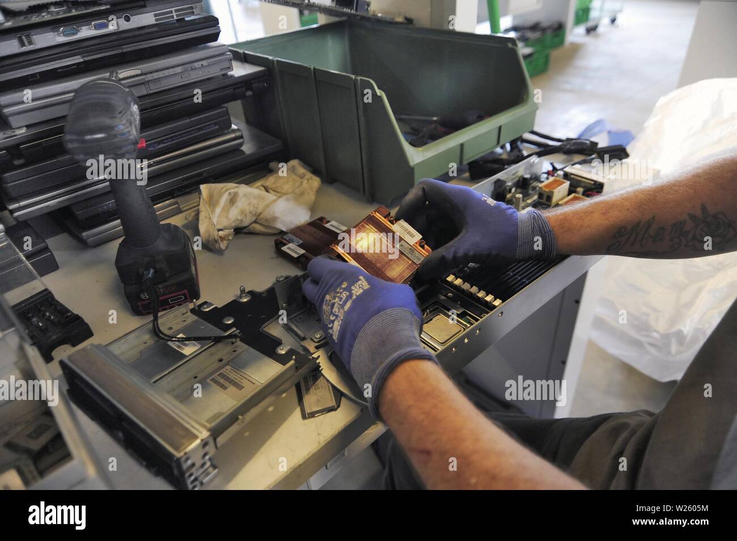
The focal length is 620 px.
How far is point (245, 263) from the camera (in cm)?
78.0
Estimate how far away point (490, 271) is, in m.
0.721
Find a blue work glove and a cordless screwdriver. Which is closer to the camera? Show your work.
Blue work glove: pixel (366, 322), depth: about 59.6 cm
Cordless screwdriver: pixel (145, 238), depth: about 69.1 cm
Depths: 59.6 < 69.1
Answer: blue work glove
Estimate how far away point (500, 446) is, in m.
0.512
